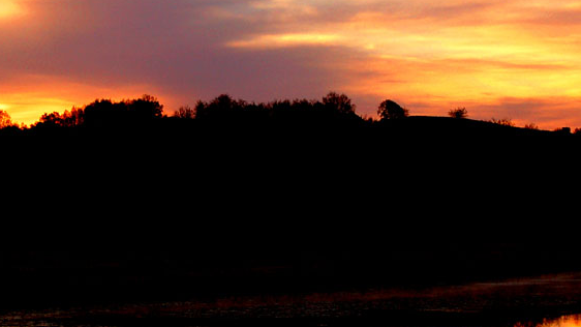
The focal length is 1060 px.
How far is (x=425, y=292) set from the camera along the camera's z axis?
48.9 meters

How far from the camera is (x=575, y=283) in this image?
175 feet

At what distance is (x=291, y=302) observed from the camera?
145 ft

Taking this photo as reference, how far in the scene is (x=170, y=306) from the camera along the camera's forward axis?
1700 inches

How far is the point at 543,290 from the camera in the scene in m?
49.6

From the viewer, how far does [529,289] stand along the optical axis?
1978 inches

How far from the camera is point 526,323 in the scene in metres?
37.5
